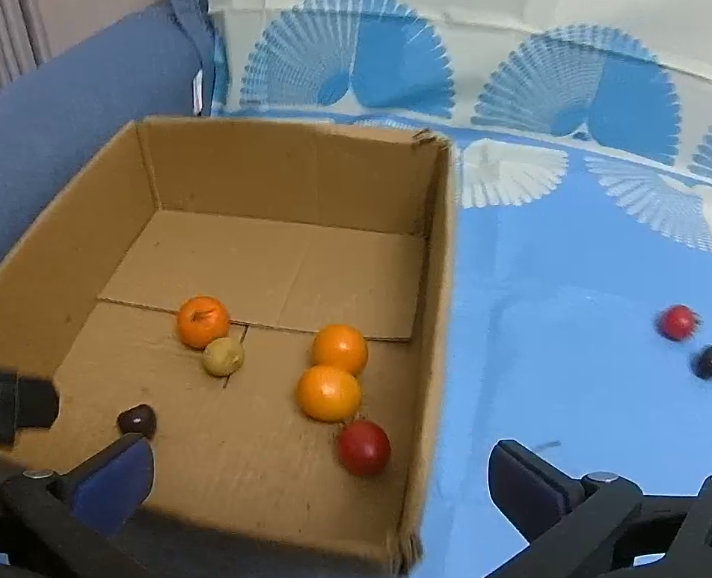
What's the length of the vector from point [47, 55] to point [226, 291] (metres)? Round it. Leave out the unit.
0.87
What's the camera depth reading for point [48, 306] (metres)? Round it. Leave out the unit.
0.37
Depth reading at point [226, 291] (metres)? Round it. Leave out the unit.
0.45
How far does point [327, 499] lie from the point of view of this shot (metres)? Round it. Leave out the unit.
0.32
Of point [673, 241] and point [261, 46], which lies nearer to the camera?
point [673, 241]
